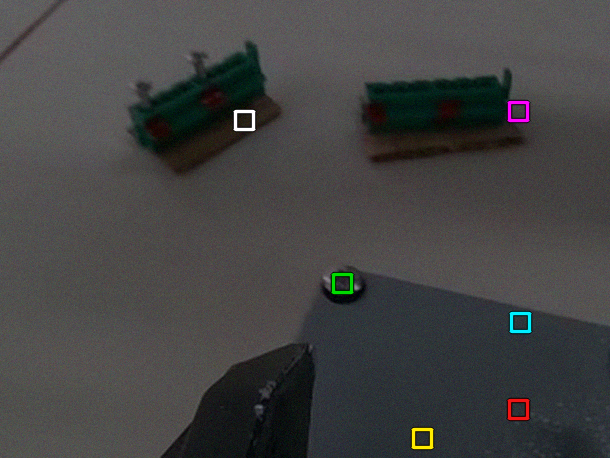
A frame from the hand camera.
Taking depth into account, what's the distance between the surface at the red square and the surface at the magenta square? About 164mm.
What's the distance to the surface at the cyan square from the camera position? About 116mm.
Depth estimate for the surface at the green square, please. About 122mm.
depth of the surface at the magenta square About 248mm.
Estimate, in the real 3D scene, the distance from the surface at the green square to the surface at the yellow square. About 32mm.
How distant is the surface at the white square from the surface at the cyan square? About 153mm.
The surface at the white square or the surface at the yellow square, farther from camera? The surface at the white square.
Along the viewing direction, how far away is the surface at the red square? About 104mm.
